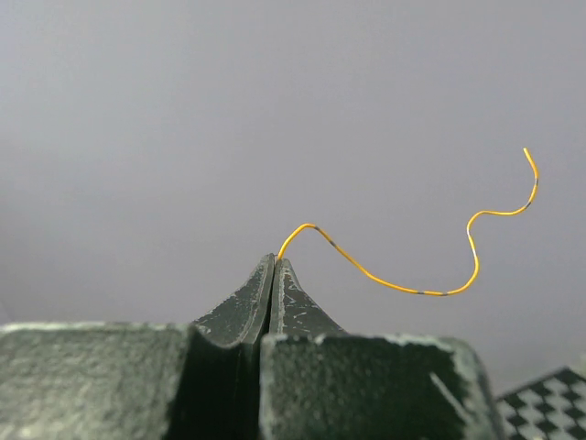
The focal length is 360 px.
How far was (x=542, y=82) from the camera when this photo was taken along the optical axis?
0.640 metres

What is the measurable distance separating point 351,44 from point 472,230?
1.474 feet

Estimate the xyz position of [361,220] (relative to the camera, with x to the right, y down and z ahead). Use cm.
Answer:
(13.4, -0.4, 69.5)

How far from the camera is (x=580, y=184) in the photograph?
2.510ft

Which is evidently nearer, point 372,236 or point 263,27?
point 263,27

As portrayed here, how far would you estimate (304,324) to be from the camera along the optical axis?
0.080 m

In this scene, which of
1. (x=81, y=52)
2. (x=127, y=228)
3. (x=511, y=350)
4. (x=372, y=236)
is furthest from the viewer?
(x=511, y=350)

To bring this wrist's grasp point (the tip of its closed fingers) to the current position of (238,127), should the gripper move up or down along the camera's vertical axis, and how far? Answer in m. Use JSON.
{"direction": "up", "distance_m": 0.180}

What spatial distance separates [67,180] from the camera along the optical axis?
614mm

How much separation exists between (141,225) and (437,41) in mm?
604

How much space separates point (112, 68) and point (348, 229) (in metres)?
0.493

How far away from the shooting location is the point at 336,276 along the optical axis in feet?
2.346

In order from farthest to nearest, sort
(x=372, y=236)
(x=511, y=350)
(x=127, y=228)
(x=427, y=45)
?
1. (x=511, y=350)
2. (x=372, y=236)
3. (x=127, y=228)
4. (x=427, y=45)

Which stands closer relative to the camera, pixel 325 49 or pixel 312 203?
pixel 325 49

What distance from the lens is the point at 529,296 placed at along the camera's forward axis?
32.21 inches

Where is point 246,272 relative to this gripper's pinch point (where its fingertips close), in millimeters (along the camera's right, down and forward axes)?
(-80, 79, 538)

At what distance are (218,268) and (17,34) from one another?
1.604ft

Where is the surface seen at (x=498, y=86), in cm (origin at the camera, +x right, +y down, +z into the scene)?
(37.4, -24.5, 64.1)

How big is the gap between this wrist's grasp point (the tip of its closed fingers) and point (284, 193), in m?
0.514

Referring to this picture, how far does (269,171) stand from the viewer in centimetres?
64.3

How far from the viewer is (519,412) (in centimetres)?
75.9

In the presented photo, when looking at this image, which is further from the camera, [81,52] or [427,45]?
[427,45]

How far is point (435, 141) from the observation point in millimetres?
667

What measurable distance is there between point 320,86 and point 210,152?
0.221 m

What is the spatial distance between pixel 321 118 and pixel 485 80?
302 millimetres

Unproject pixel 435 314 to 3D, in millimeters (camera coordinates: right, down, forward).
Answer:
(313, 201, 777)

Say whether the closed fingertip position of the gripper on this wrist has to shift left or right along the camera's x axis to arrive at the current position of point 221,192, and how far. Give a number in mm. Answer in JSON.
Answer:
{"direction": "left", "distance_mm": 120}
